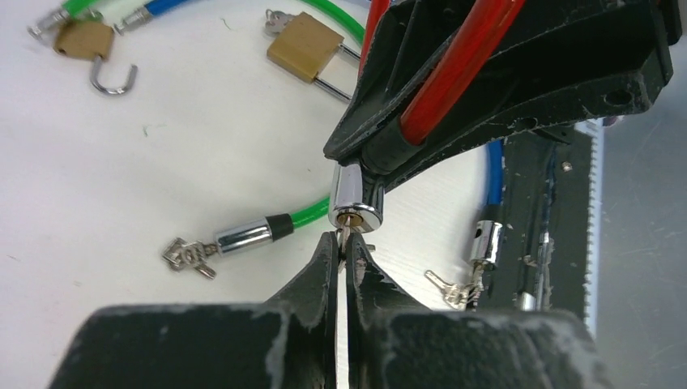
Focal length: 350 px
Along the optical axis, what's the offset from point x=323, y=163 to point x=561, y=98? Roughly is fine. -18 cm.
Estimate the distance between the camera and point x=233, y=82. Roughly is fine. 32 cm.
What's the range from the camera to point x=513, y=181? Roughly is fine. 36 cm.
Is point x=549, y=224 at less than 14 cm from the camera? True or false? False.
